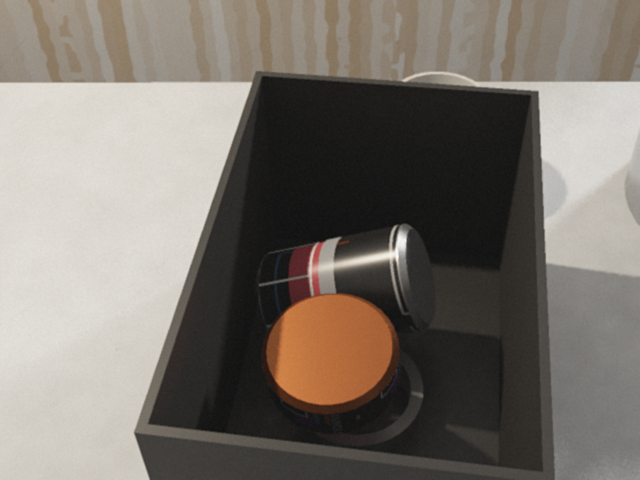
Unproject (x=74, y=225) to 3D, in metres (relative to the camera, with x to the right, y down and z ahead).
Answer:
(-0.215, -0.013, 0.760)

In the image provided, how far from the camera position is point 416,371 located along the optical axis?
61.3 centimetres

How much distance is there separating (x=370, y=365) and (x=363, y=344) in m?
0.01

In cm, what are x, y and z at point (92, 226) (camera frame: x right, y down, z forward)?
(-19.9, -1.2, 75.9)

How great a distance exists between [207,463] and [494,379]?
0.28m

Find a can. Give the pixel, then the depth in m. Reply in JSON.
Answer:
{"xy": [331, 363], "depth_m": 0.521}

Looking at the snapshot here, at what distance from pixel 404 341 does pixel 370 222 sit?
107 mm

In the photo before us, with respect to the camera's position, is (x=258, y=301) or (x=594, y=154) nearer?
(x=258, y=301)

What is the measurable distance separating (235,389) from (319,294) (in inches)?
4.22

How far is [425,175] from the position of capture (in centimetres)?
66.5

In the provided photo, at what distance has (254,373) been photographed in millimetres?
644

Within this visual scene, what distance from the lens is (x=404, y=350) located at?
0.66 m

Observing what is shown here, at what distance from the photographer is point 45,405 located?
632 mm

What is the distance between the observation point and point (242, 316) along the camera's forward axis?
63.1cm

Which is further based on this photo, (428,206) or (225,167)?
(428,206)

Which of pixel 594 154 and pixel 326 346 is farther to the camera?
pixel 594 154

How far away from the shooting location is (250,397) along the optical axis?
629mm

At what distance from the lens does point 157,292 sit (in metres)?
0.70
